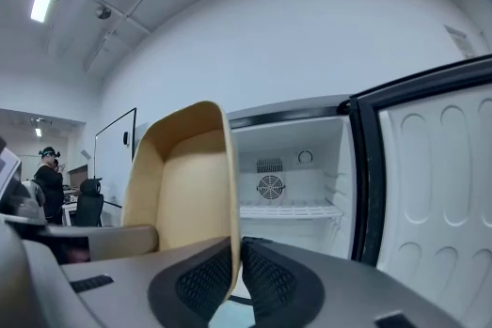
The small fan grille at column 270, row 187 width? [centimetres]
8.3 cm
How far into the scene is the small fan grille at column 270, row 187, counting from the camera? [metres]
0.467 m
